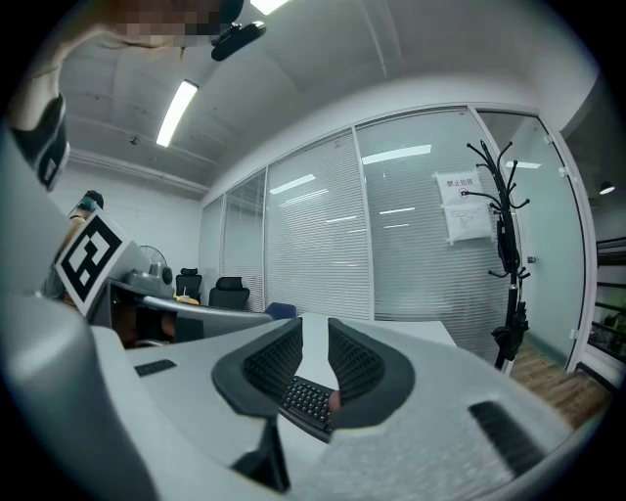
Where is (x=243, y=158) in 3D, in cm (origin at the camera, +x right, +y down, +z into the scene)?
(-116.4, -142.3, 203.9)

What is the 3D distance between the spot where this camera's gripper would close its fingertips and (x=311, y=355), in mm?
607

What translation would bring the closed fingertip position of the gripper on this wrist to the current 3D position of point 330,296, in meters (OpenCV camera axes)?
(0.127, 0.347, 0.988)

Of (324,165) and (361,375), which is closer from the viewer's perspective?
(361,375)

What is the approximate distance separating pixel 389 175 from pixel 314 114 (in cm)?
121.5

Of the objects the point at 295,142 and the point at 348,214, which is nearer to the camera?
the point at 348,214

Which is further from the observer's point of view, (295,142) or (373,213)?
(295,142)

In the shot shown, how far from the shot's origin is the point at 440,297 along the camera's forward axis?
0.710m

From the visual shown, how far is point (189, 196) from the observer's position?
8.677ft

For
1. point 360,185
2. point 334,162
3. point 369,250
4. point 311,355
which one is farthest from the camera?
point 334,162

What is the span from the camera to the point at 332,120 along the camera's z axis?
122.9cm

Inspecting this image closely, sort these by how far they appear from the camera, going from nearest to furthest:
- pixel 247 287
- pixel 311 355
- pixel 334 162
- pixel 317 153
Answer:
pixel 311 355 < pixel 334 162 < pixel 317 153 < pixel 247 287

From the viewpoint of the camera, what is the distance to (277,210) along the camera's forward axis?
4.869 feet

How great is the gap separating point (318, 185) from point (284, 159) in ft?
2.143

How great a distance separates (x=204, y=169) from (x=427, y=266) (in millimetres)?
4392

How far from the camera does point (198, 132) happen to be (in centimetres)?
201.3

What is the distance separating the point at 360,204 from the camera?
1043 millimetres

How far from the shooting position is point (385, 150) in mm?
961

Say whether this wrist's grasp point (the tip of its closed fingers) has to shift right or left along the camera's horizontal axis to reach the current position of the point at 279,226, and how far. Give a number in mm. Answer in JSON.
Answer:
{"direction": "left", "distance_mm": 351}

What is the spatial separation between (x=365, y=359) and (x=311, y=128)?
6.100 feet

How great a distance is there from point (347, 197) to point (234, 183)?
189.7cm

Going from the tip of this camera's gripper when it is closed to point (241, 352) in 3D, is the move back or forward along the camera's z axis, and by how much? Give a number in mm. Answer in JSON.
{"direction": "back", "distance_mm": 50}

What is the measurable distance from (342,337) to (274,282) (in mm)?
1427

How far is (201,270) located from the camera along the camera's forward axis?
252.9cm

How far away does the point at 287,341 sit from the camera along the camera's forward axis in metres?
0.084

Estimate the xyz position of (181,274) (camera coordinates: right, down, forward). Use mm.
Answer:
(-2524, 551, 2185)

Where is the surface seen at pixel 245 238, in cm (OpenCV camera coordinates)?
(-86.6, -9.1, 174.5)
